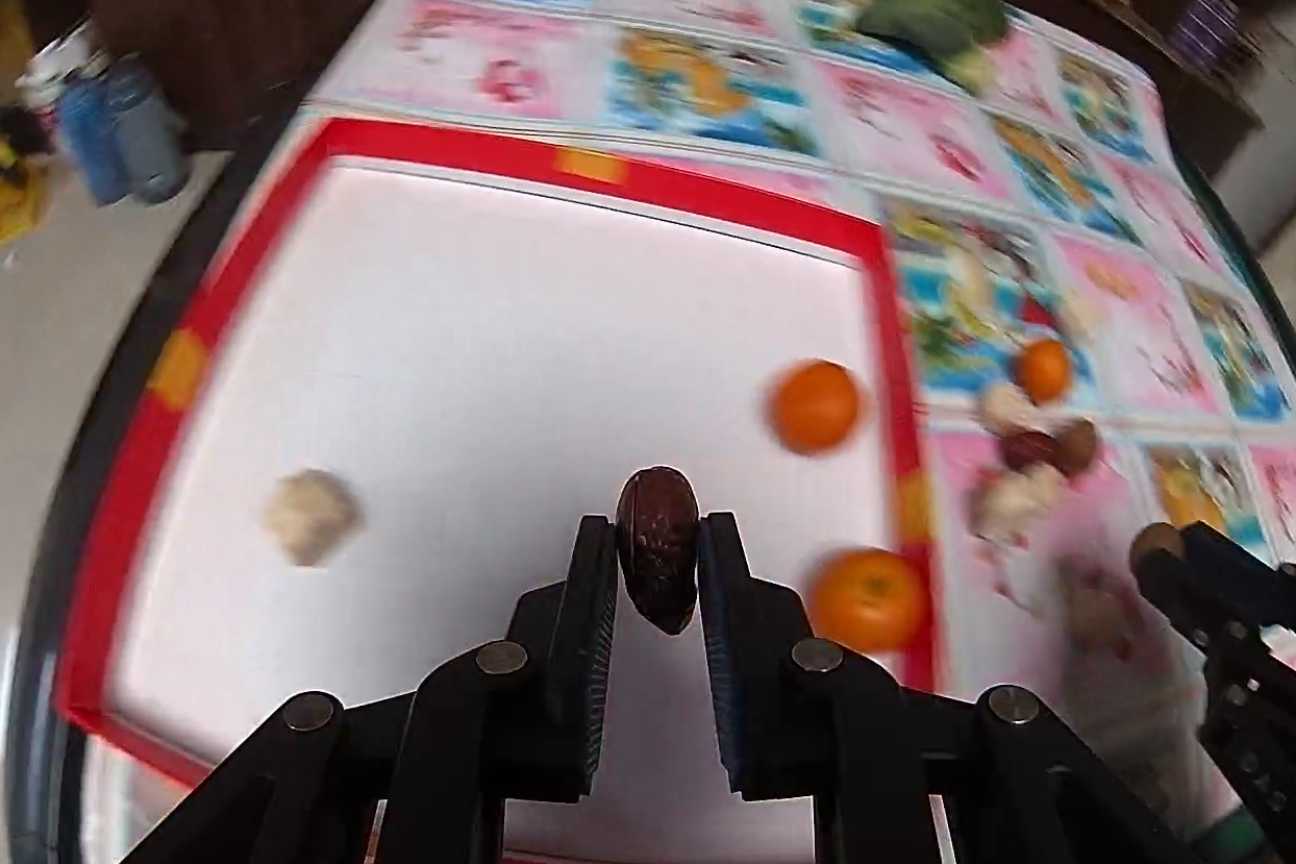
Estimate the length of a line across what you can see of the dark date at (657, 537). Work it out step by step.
Actual span ≈ 3.2 cm
Edge pixels: (657, 466), (657, 627)
Span in the image = 627 - 466 = 161 px
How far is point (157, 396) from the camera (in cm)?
16.5
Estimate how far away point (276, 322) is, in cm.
21.9
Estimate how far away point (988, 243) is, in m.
0.33
